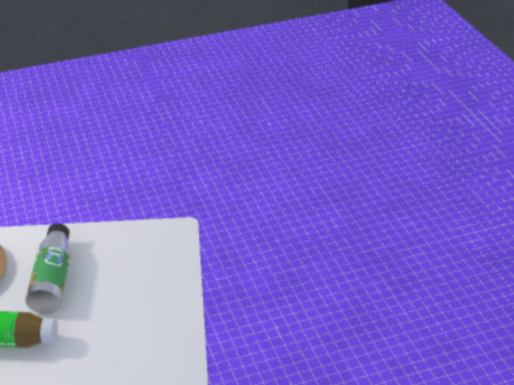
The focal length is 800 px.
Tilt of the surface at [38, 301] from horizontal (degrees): 90
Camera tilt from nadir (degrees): 50
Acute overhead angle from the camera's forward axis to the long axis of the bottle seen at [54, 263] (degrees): 2
